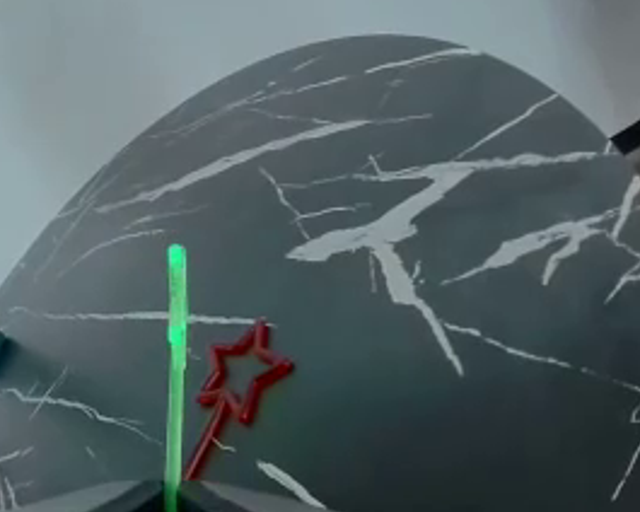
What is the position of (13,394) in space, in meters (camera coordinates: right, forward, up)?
(-0.255, 0.220, -0.119)

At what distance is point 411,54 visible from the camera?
265 mm

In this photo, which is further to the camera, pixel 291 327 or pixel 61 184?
pixel 61 184

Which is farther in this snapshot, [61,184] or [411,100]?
[61,184]

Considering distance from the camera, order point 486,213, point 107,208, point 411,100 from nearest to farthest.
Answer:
1. point 486,213
2. point 411,100
3. point 107,208

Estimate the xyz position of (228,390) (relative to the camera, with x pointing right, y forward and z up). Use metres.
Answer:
(-0.036, 0.143, -0.056)

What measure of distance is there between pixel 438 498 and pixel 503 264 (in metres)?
0.080

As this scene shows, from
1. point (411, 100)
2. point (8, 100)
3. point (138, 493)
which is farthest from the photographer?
point (8, 100)

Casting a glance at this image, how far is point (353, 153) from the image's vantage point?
0.217m

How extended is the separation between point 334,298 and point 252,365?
0.044 meters

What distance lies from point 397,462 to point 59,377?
233 millimetres

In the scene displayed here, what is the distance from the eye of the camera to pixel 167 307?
19.9 cm

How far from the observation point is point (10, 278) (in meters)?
0.469

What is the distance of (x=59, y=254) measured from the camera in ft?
1.267

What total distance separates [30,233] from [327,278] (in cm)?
77.5

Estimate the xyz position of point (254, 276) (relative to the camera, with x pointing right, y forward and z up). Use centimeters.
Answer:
(-3.2, 18.4, -1.0)

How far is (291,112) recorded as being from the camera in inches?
11.67

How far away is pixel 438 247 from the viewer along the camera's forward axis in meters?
0.150

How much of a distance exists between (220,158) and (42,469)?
0.276 m

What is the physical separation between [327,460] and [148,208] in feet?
0.935

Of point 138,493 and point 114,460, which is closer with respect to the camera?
point 138,493

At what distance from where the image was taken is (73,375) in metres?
0.197

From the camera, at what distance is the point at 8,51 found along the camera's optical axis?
1.445 ft
